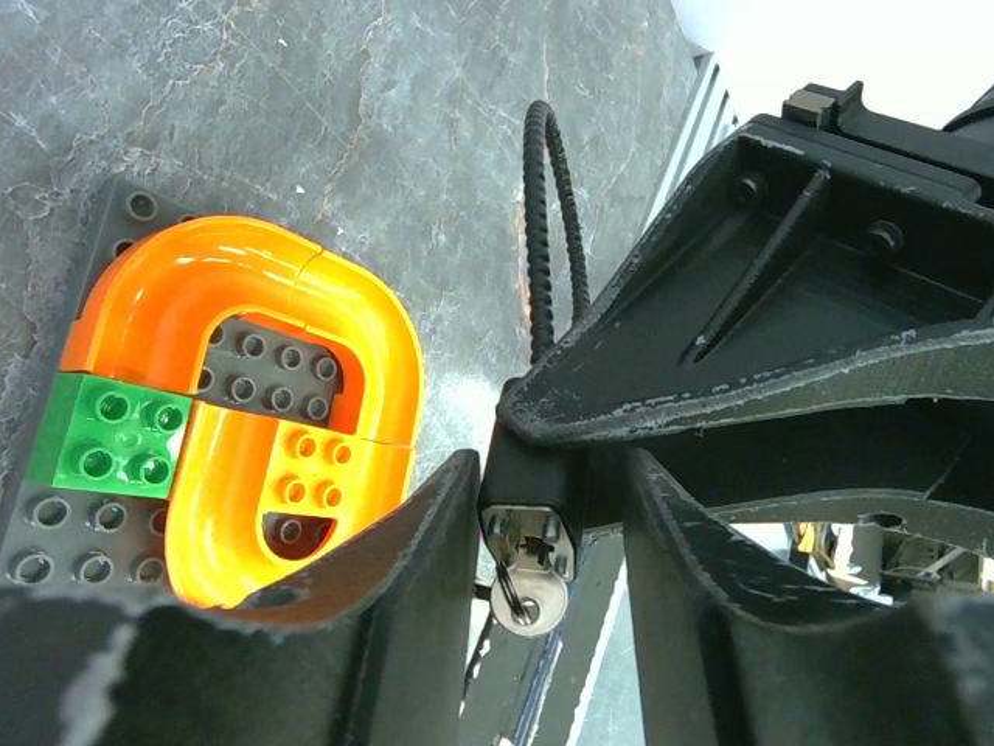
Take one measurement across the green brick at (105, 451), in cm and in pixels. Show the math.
Actual span ≈ 3.1 cm
Opposite edges: (97, 490), (122, 383)
Apparent span = √((122 - 97)² + (490 - 383)²) = 110 px
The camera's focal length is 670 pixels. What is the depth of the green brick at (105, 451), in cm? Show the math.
Distance = focal length · actual span / apparent span = 670 · 3.1 / 110 = 18.9 cm
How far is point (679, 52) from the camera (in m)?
0.570
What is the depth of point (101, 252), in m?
0.204
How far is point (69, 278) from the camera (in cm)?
20.5
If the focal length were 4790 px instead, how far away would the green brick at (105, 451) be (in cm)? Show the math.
Distance = focal length · actual span / apparent span = 4790 · 3.1 / 110 = 135.0 cm
